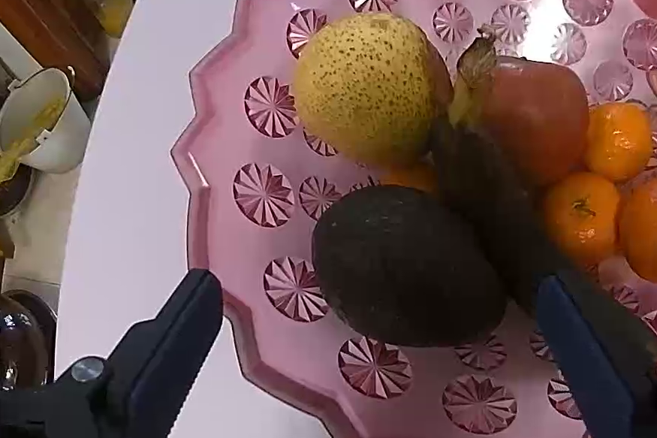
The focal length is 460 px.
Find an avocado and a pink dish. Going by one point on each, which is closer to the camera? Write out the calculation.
Avocado: at (405, 265), depth ≈ 14.4 cm
Pink dish: at (258, 66), depth ≈ 20.9 cm
Compare the depths: 14.4 < 20.9
Closer to the camera: avocado
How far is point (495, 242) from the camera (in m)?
0.17
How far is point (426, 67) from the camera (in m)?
0.17
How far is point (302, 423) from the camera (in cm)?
19.0
